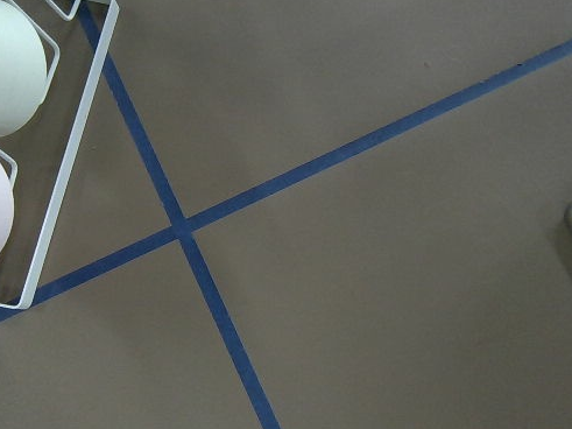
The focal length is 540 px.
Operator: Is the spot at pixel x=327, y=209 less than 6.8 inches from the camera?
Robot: No.
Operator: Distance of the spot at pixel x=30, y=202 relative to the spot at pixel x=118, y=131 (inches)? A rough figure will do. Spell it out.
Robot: Three inches.
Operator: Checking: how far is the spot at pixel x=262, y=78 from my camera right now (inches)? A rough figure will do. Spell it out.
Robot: Fifteen inches.
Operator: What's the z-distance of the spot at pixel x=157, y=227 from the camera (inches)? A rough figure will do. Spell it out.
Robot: Fourteen inches.
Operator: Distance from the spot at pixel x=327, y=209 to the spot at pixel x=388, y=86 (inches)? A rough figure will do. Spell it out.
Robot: Four inches.
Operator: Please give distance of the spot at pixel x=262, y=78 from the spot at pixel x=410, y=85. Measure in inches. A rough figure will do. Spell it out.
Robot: Four inches.
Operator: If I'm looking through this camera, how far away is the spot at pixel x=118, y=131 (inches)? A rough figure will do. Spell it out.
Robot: Fifteen inches.
